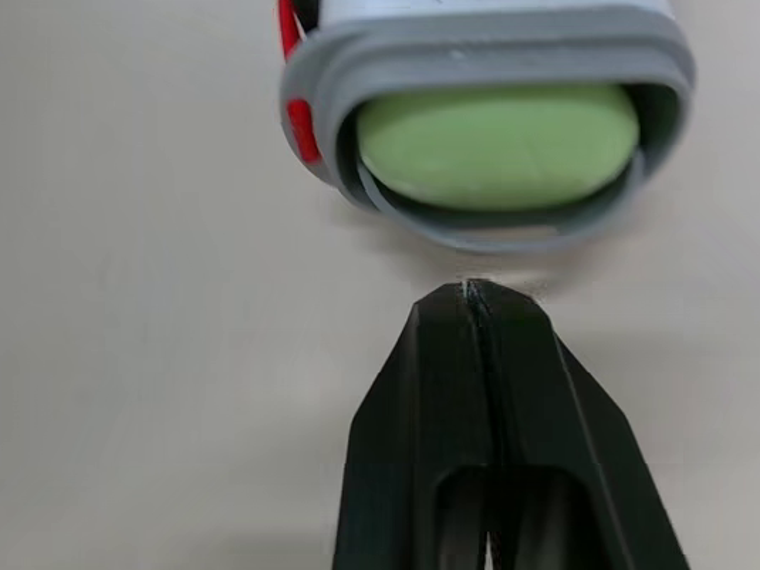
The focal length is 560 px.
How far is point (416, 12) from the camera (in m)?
0.09
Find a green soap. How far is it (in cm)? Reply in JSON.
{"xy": [506, 148], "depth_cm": 9.4}
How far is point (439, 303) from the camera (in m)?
0.09
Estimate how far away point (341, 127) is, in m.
0.10
